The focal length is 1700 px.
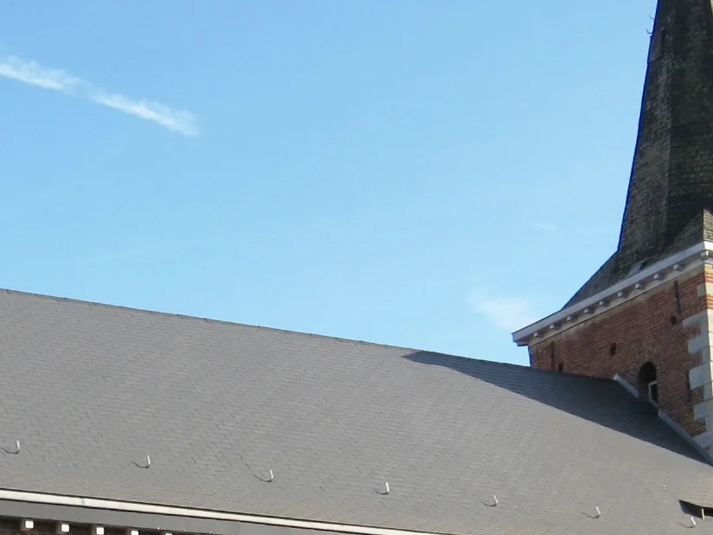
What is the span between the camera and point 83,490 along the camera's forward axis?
18.2m

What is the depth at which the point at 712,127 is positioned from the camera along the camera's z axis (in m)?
29.2

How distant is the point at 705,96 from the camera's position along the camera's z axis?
29526 mm

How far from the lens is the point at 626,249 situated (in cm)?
2898

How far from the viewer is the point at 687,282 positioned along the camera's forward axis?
87.7 feet

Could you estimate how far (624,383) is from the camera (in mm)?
27555

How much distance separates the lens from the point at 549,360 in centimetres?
2979

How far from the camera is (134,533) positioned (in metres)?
18.2

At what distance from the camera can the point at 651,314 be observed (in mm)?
27349
